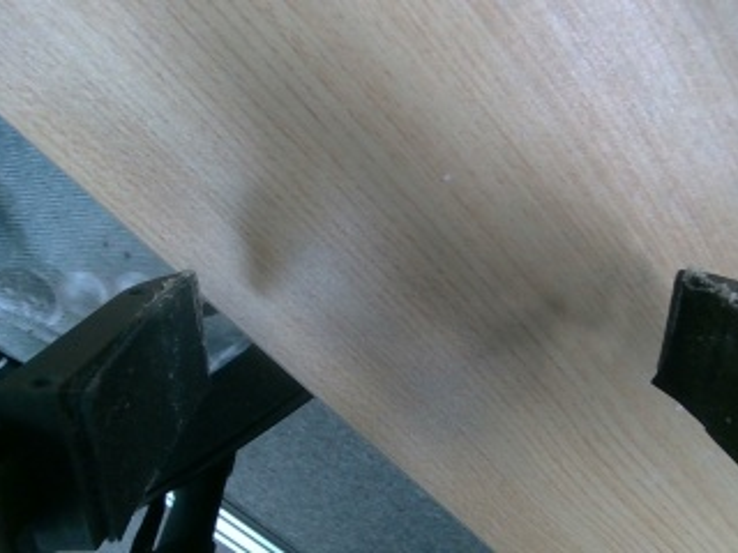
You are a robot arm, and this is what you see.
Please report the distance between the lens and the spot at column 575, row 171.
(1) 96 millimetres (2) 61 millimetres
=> 1
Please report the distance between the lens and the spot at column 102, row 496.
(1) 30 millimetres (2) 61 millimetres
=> 2
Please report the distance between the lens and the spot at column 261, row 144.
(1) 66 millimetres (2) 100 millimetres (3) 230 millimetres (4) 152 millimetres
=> 2
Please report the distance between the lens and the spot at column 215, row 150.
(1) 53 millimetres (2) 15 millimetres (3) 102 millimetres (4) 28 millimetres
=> 3
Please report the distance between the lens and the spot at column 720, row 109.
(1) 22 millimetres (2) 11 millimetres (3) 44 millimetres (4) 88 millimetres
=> 4
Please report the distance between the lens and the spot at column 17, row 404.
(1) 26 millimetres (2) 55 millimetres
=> 2
